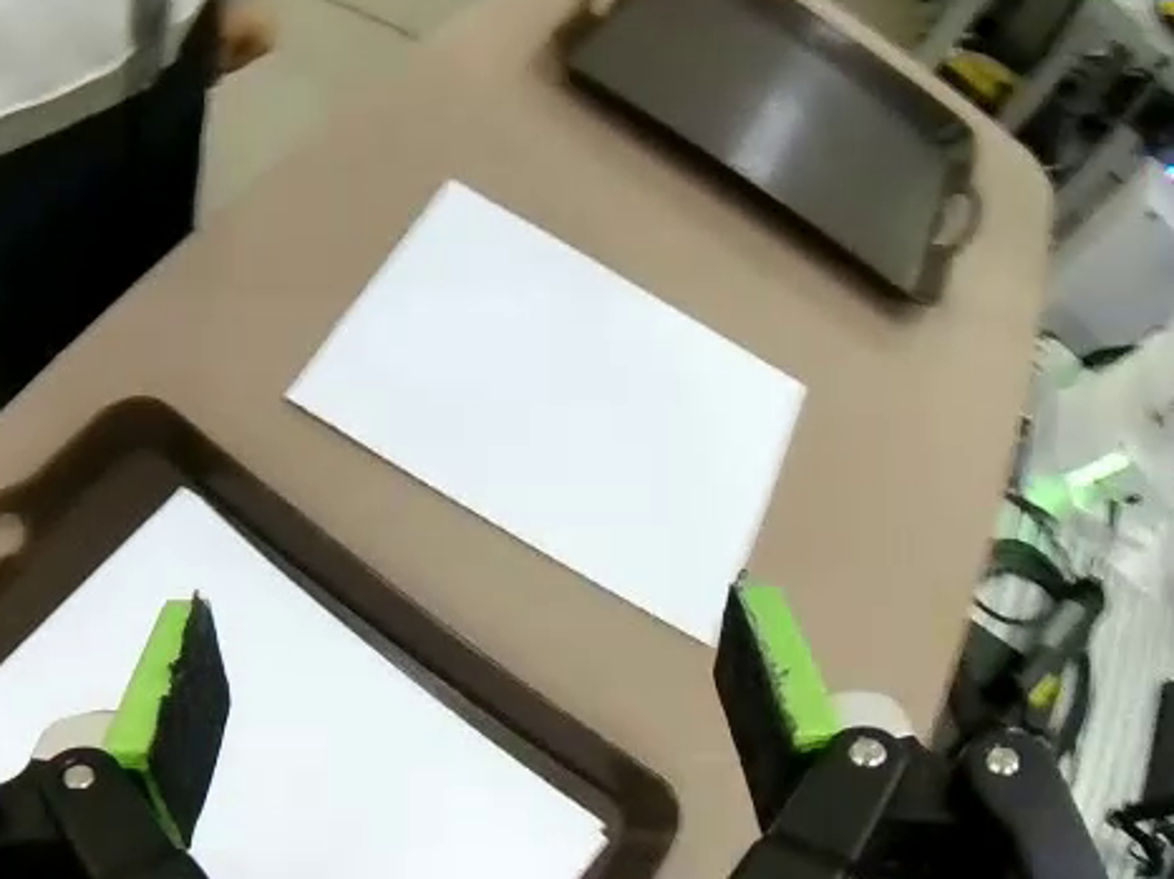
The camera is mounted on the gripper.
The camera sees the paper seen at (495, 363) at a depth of 580 mm.
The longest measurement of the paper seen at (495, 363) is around 302 mm.
